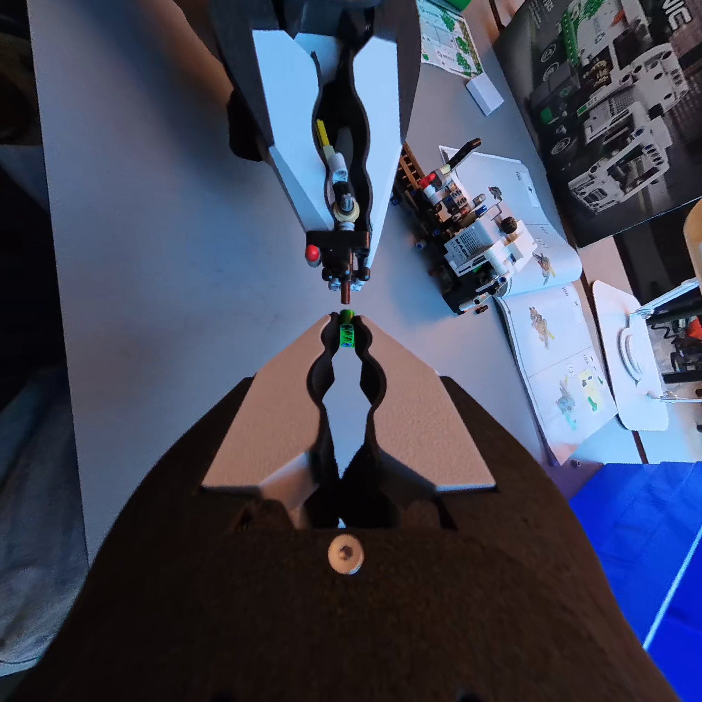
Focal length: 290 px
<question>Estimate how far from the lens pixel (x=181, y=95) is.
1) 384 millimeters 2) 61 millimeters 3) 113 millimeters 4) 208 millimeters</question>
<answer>4</answer>
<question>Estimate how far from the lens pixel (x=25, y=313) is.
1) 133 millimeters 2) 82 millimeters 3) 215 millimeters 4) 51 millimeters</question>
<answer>3</answer>
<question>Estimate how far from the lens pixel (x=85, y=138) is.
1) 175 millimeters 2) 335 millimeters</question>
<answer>1</answer>
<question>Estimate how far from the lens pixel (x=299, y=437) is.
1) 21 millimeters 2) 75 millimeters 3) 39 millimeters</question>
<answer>2</answer>
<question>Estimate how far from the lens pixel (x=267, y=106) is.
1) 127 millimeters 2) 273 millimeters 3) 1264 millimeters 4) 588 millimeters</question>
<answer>1</answer>
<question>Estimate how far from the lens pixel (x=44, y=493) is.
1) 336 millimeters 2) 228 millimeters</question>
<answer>2</answer>
